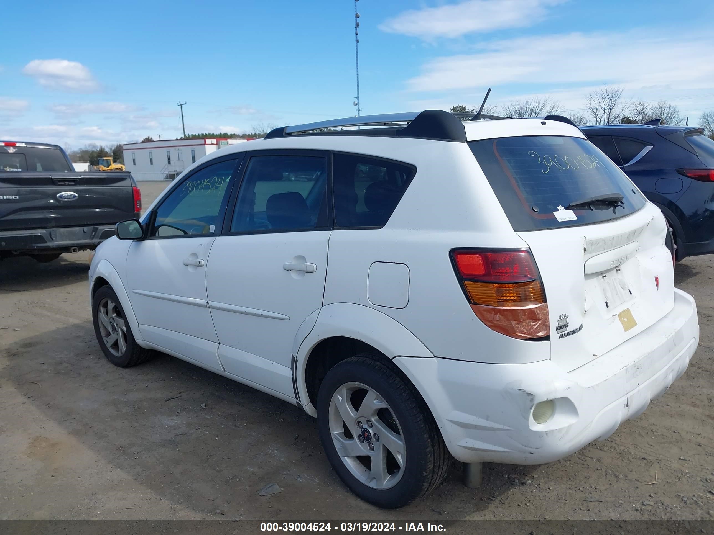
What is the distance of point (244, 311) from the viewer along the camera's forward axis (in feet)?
11.0

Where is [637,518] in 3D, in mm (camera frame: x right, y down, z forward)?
(1285, 1152, 2609)

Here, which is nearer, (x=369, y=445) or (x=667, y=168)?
(x=369, y=445)

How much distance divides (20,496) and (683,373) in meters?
3.69

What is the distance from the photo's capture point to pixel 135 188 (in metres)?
8.62

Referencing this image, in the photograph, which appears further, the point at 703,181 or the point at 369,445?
the point at 703,181

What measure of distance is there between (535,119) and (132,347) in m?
3.57

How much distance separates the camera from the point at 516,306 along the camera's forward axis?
7.43 ft

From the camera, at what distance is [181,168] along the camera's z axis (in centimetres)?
5675

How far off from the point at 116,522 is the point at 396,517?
136cm

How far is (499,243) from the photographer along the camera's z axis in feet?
7.52

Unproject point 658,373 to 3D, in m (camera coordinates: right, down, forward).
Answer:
(1.42, 0.50, 2.68)

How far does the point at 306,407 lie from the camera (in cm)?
312

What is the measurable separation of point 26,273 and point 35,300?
7.15ft

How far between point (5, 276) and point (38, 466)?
270 inches

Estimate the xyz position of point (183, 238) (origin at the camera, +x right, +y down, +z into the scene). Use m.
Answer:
(-1.20, -0.20, 3.92)

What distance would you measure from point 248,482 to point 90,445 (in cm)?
119

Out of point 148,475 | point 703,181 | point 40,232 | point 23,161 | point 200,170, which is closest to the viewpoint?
point 148,475

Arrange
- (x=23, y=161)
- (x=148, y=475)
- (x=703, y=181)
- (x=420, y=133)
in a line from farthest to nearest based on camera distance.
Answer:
(x=23, y=161) → (x=703, y=181) → (x=148, y=475) → (x=420, y=133)

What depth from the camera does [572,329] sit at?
237 centimetres

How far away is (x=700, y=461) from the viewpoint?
3.03m

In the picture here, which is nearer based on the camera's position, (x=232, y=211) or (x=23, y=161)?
(x=232, y=211)

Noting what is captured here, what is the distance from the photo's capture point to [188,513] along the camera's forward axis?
111 inches
